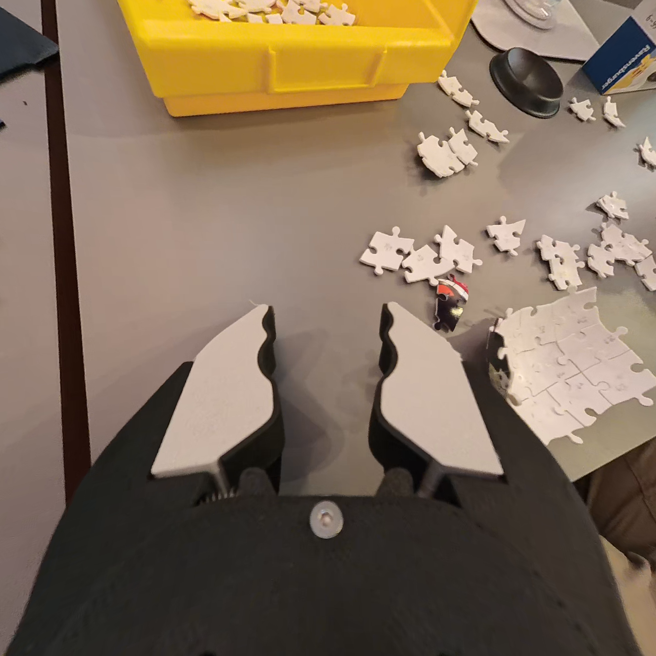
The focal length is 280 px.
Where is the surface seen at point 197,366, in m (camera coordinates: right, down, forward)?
(-0.042, 0.012, 0.088)

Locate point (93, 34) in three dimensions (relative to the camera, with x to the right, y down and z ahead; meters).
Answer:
(-0.151, -0.189, 0.178)

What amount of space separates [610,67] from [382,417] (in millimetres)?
531

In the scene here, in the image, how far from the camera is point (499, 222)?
228 mm

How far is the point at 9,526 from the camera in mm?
110

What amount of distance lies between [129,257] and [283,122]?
0.142m

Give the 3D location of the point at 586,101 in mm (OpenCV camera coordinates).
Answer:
(299, -263, 319)

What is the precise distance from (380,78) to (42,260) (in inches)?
9.21

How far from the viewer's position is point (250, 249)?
16.5 centimetres

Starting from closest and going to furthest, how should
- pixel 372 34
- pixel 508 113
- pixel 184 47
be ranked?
pixel 184 47
pixel 372 34
pixel 508 113

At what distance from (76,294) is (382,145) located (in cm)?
22.8

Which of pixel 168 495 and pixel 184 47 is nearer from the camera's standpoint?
pixel 168 495

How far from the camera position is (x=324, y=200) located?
0.188 m

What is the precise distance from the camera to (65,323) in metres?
0.137

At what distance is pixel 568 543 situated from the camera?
4.9 cm

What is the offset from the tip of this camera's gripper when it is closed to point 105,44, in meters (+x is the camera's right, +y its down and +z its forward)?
(-0.144, -0.173, 0.035)

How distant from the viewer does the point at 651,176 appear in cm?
31.8

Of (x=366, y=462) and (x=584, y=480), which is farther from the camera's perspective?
(x=584, y=480)

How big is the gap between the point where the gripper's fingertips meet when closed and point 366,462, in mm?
84

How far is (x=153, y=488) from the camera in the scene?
0.057 metres

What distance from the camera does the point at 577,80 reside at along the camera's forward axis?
33.8 centimetres

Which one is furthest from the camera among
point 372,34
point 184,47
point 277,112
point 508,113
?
point 508,113

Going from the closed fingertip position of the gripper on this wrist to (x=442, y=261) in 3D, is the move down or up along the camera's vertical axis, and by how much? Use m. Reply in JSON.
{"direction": "up", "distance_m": 0.037}

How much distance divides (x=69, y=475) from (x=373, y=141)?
0.905 feet

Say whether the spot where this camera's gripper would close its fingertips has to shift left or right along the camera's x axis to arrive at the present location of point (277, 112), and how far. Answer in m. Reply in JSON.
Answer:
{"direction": "left", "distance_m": 0.037}

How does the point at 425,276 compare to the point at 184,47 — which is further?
the point at 425,276

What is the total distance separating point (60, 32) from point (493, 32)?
40.8cm
